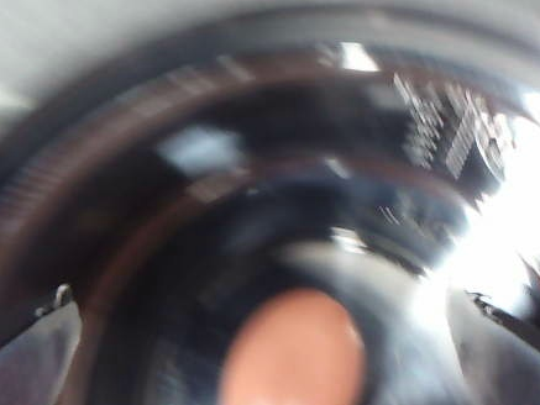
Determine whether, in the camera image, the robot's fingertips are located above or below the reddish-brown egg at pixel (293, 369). In the camera image, the robot's fingertips are above the reddish-brown egg at pixel (293, 369).
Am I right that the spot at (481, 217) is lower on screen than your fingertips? No.
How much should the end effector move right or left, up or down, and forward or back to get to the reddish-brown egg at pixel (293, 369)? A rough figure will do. Relative to the gripper's fingertips, the reddish-brown egg at pixel (293, 369) is positioned 1 cm to the right, 4 cm down and 2 cm forward.
